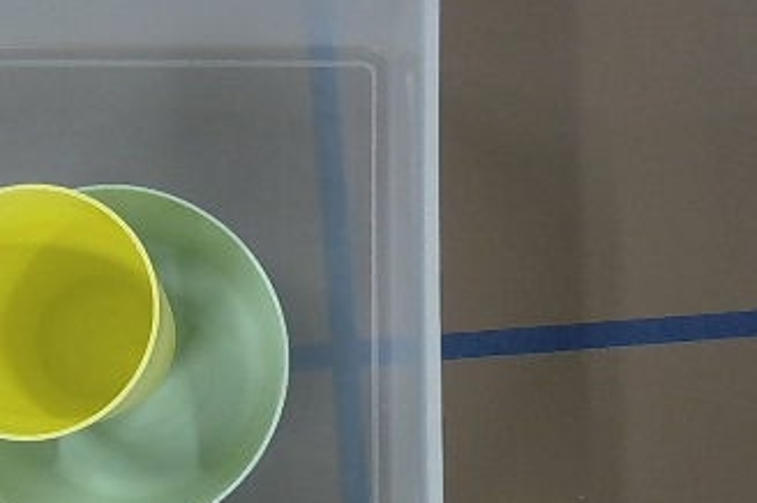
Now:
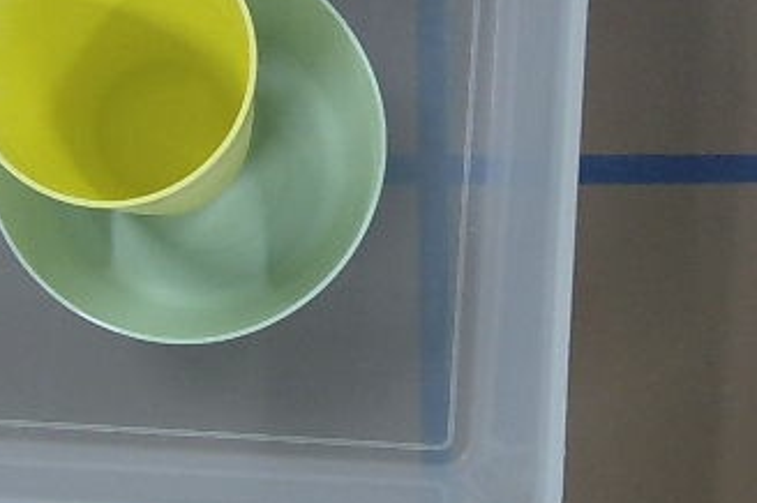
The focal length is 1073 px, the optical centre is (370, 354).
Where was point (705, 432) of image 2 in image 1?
out of view
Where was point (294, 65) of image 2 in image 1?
[211, 273]
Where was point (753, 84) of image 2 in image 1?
[629, 256]
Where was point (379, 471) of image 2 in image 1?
out of view
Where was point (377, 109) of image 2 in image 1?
[279, 319]
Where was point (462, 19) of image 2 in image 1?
[362, 218]
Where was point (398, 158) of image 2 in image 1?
[312, 345]
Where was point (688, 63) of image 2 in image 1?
[568, 242]
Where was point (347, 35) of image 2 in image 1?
[246, 254]
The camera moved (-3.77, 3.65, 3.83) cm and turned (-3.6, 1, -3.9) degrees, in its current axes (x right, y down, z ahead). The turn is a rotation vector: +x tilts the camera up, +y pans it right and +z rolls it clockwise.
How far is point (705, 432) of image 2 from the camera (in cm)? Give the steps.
Match in image 1: out of view, so can't triangulate
Depth ≈ 37.1 cm
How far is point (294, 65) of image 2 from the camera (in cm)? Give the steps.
Match in image 1: (211, 273)
Lens distortion: small
With the camera's turn undone = (211, 273) rotated by (3.6, -1, 3.9) degrees = (199, 193)
Parallax in y = 193 - 65 = 128 px
Pixels from centre = 193 - 354 = -161 px
Depth = (focal length · move down - pixels from centre · move ahead) / parallax = (1073 · 3.65 - (-161) · 3.83) / 128 = (3916.45 - (-616.63)) / 128 = 4533.08 / 128 = 35.4 cm
